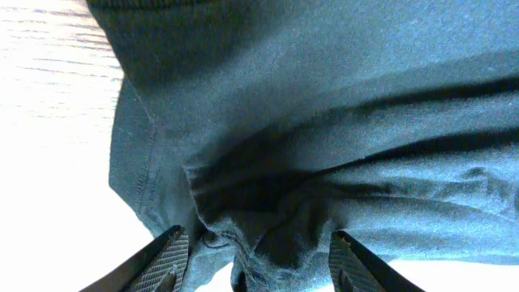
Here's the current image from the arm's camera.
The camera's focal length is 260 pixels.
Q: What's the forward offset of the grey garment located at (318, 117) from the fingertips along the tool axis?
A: 0.04 metres in the pointing direction.
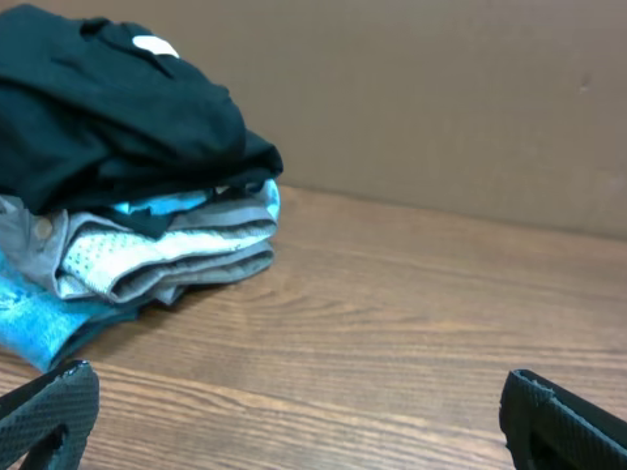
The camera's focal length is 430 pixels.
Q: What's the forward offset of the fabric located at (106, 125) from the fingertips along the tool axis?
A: 0.21 metres in the pointing direction.
